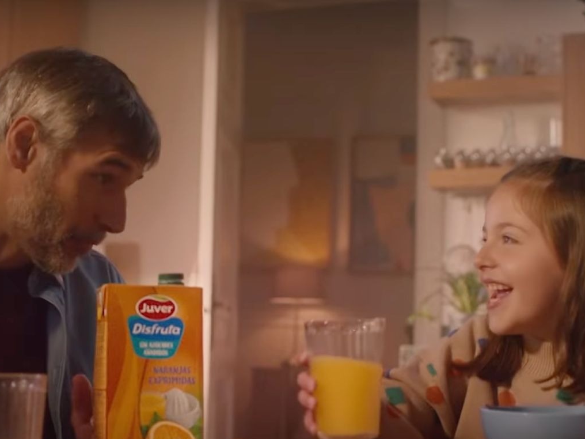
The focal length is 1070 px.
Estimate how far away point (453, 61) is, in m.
4.461
